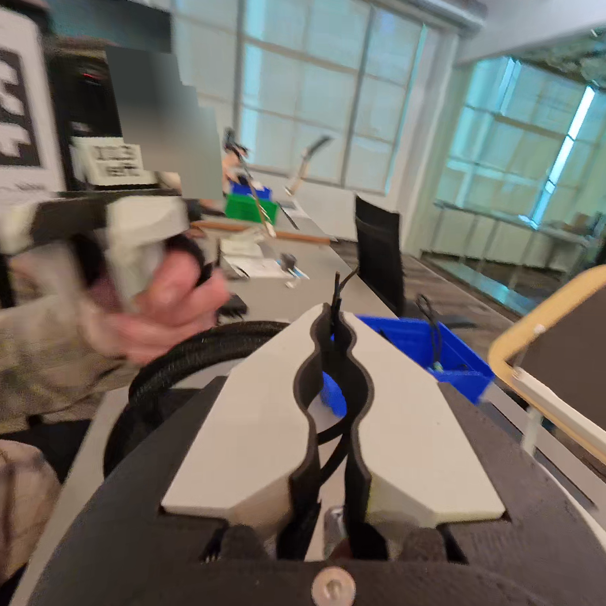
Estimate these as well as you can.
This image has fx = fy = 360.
Depth check: which is nearer the camera, the metal plug located at (333, 524) or the grey table located at (321, 285)? The metal plug
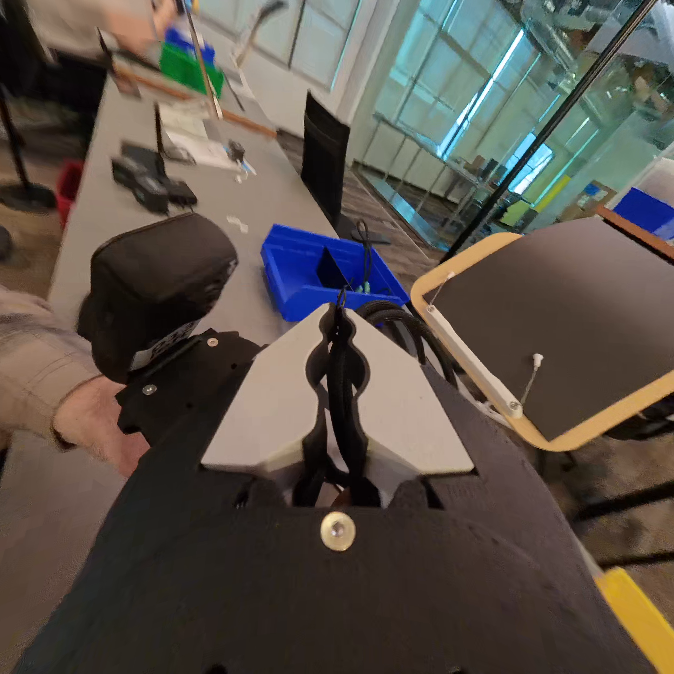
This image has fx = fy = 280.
Depth check: which is nearer the camera, pixel (626, 54) or the blue bin located at (291, 262)? The blue bin located at (291, 262)
